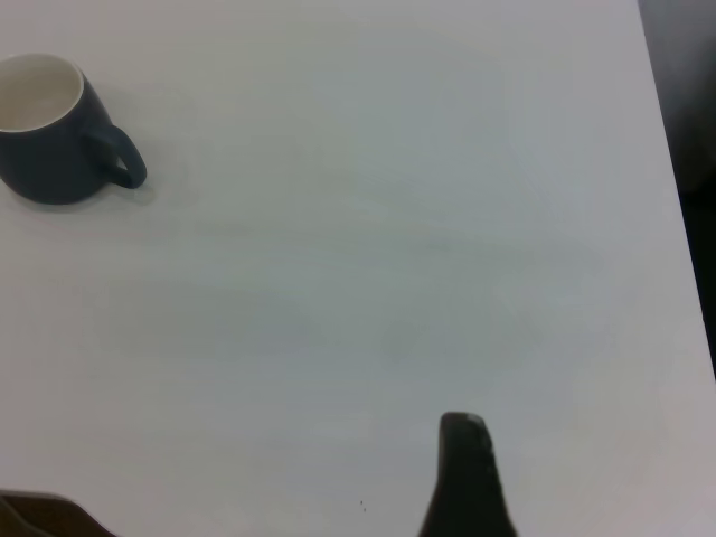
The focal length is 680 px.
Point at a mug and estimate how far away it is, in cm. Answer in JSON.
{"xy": [52, 135], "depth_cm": 49.0}
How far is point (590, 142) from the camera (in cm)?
59.8
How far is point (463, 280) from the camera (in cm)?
53.1
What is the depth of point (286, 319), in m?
0.513
